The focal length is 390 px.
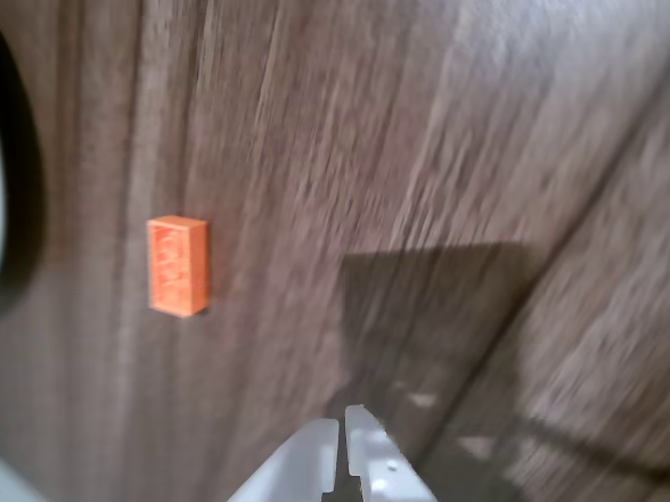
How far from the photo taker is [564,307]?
0.11 metres

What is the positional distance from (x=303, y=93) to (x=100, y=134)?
0.08m

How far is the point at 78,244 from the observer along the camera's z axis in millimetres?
157

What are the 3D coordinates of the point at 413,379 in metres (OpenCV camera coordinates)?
(0.024, 0.040, 0.124)

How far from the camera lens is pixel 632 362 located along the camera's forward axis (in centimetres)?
10.6

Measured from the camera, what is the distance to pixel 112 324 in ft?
0.53

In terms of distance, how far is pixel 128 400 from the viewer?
166 millimetres

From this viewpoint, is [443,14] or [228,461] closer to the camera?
[443,14]

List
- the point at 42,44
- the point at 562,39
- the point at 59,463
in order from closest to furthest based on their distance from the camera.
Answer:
the point at 562,39 → the point at 42,44 → the point at 59,463

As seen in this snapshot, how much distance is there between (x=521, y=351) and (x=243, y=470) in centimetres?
11.4

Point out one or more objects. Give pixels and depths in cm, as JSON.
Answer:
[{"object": "lego block", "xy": [177, 265], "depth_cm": 13.2}]

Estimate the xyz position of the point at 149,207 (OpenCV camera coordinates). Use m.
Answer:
(-0.069, -0.016, 0.143)

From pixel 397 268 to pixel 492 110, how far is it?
46mm

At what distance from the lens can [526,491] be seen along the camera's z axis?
0.12 metres

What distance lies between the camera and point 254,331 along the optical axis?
0.14 metres

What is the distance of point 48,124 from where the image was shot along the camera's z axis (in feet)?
0.49

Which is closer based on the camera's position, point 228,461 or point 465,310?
point 465,310

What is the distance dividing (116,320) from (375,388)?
0.365 ft
